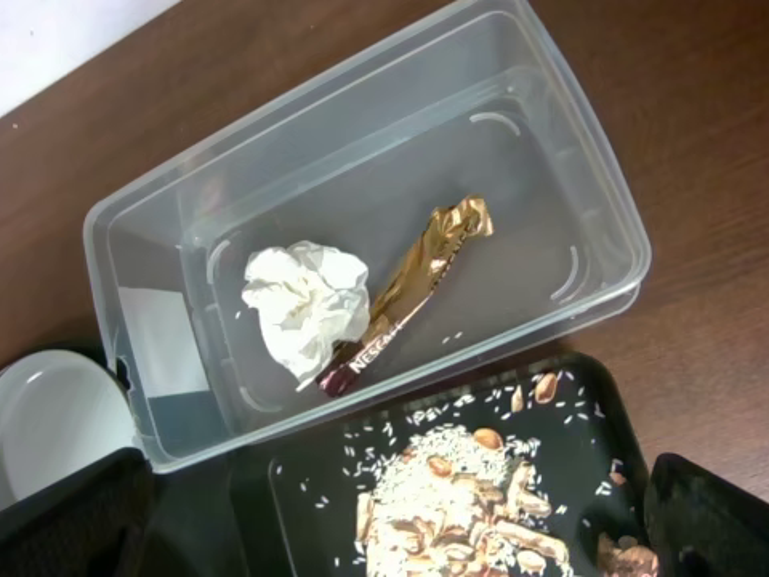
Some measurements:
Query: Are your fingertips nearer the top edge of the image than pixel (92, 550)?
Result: Yes
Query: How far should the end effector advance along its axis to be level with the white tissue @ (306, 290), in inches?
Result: 9.8 in
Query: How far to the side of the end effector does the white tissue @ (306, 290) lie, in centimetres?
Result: Left by 6.2 cm
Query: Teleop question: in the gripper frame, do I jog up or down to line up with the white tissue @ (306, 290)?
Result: Down
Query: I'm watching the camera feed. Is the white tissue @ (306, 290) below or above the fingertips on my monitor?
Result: Above
